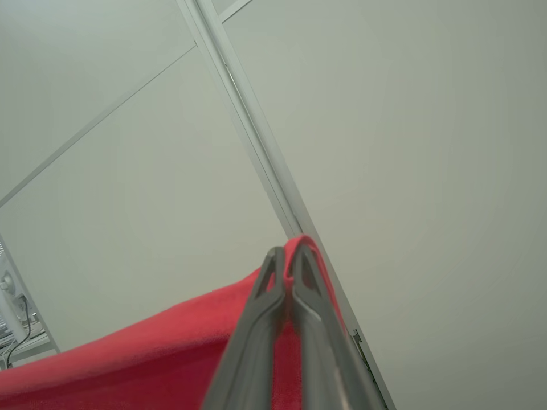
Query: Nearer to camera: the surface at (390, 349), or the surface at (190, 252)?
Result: surface at (390, 349)
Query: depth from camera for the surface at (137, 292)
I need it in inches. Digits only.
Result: 31.6
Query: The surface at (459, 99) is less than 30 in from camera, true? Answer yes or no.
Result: Yes.
